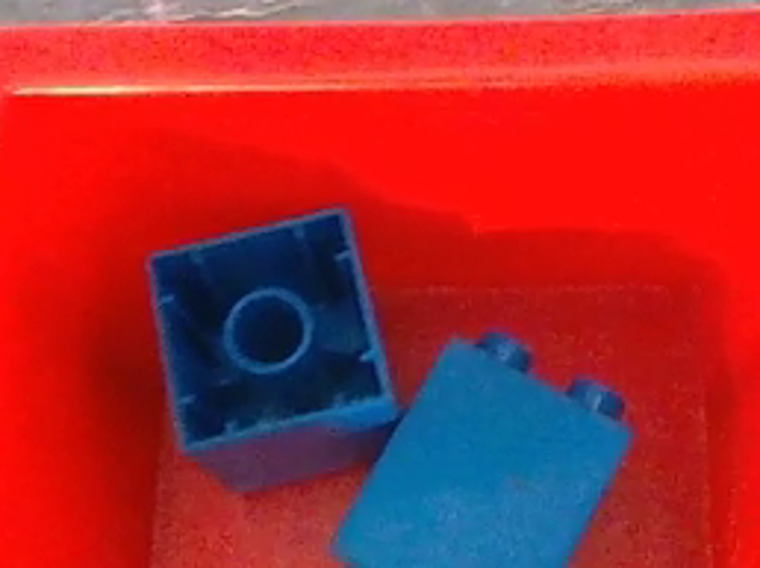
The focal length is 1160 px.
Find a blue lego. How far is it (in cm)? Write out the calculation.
Position in the image: (475, 504)
Opposite edges: (393, 435), (579, 536)
Span in the image = sqrt((579 - 393)^2 + (536 - 435)^2) = 212 px
True span ≈ 3.1 cm
Depth = focal length * true span / span in the image = 1160 * 3.1 / 212 = 17.0 cm
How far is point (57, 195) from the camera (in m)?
0.157
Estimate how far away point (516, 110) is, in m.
0.148
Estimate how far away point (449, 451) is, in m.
0.173
